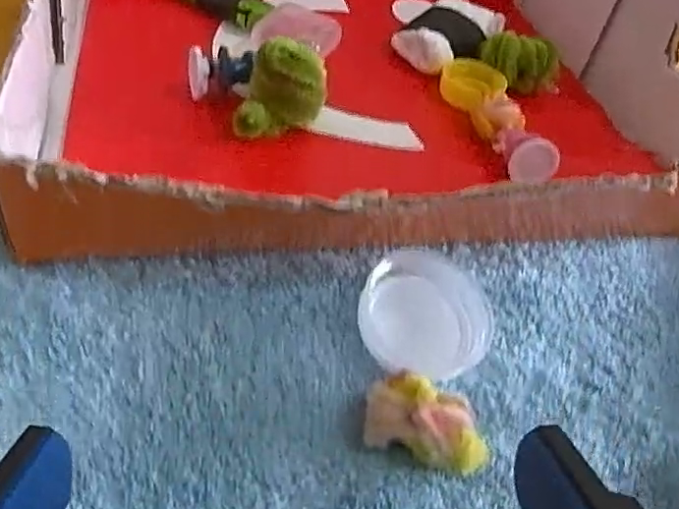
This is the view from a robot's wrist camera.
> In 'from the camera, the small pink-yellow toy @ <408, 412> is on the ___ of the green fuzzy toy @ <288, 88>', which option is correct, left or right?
Right.
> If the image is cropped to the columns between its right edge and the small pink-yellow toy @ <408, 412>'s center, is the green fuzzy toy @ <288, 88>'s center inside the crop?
No.
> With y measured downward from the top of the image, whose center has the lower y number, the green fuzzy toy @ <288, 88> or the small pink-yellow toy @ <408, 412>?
The green fuzzy toy.
